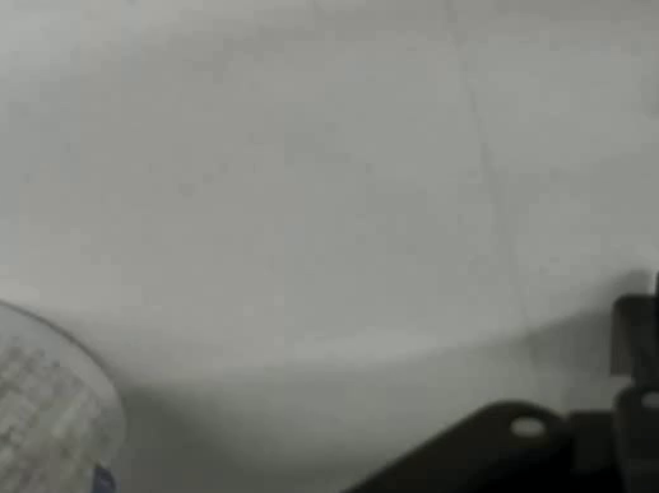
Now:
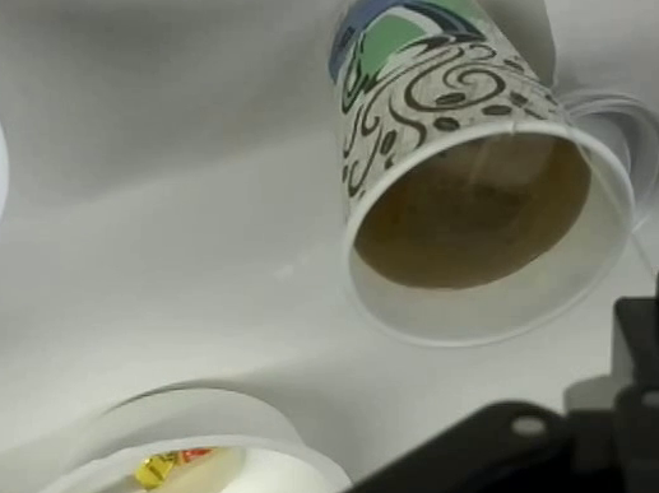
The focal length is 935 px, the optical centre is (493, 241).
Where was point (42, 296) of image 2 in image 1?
out of view
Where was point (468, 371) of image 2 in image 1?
out of view
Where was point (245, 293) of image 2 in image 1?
out of view
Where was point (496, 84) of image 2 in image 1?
out of view
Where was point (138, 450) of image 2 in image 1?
out of view
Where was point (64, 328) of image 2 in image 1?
out of view
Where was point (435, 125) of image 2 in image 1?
out of view
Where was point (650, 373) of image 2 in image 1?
on the gripper
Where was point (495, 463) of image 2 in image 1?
on the gripper
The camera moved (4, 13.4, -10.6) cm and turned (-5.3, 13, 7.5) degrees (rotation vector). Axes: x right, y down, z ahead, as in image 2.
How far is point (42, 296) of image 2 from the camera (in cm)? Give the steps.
Same point in image 1: out of view, so can't triangulate
Depth ~ 38.3 cm
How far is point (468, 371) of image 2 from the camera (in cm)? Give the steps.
Same point in image 1: out of view, so can't triangulate
Depth ~ 50.3 cm
